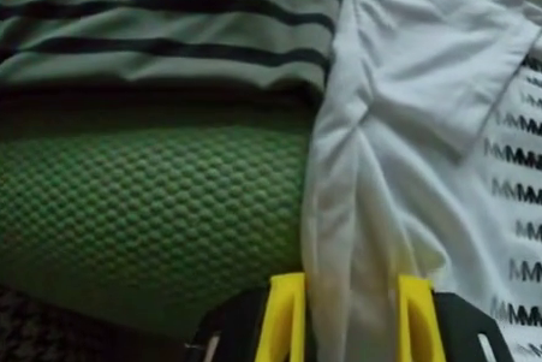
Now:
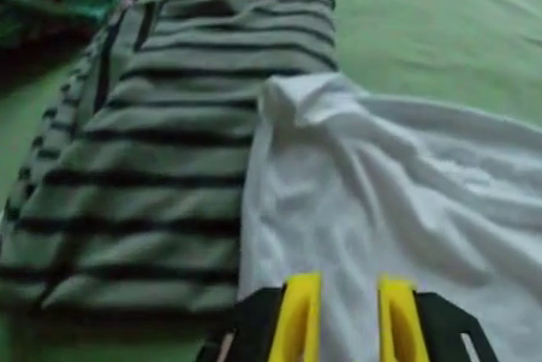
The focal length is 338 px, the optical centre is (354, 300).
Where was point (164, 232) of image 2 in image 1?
[123, 9]
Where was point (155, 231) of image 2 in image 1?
[114, 10]
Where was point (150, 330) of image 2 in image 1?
[77, 115]
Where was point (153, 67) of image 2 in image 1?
out of view
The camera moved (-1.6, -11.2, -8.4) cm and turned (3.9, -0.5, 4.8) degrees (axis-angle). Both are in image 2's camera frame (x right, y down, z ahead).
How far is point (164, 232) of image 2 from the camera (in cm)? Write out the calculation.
Match in image 1: (123, 9)
Lens distortion: too large to triangulate
Depth by eye ≈ 23.2 cm
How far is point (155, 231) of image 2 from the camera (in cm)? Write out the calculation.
Match in image 1: (114, 10)
Lens distortion: too large to triangulate
Depth by eye ≈ 23.1 cm
